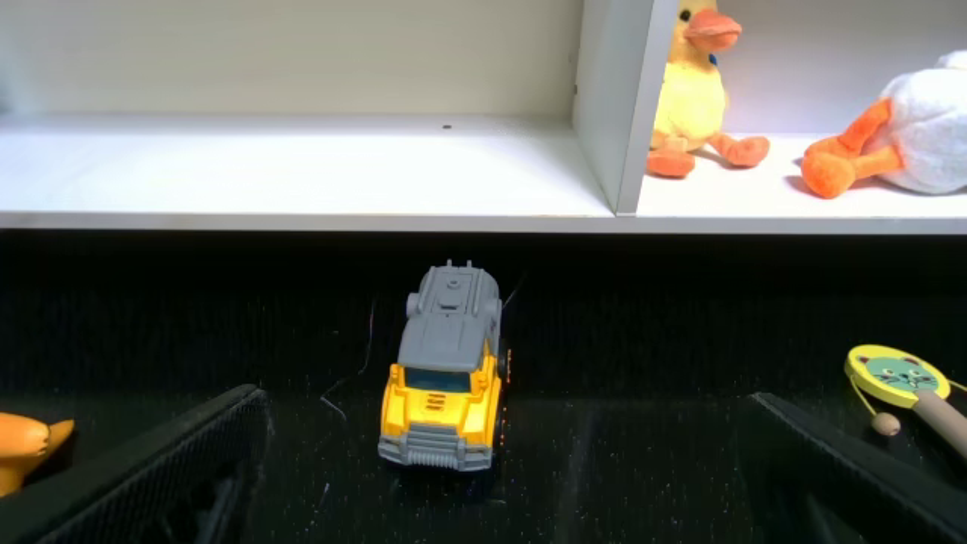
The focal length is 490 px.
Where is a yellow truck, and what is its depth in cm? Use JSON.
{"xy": [441, 428], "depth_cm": 23.4}
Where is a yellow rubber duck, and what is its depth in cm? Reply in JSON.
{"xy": [32, 440], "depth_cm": 21.0}
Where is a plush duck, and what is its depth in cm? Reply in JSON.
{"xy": [692, 100], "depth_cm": 33.2}
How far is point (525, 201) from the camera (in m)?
0.308
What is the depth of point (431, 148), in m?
0.384
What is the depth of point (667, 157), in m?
0.324
